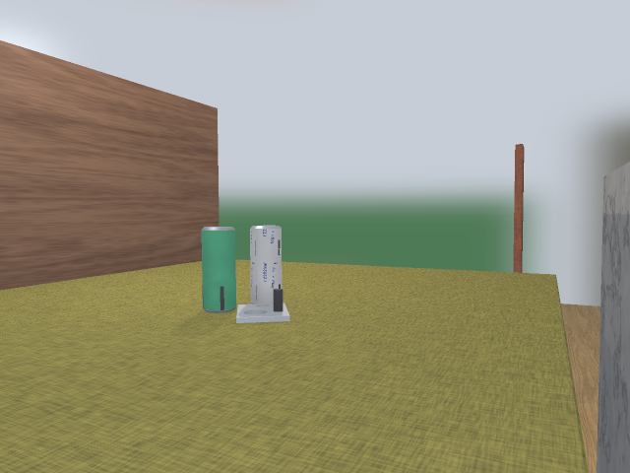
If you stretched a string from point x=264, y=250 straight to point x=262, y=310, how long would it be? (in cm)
10.7

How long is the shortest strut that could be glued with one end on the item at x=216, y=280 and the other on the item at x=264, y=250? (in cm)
3.2

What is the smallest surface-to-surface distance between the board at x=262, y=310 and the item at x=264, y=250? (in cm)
1.1

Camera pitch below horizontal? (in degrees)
3

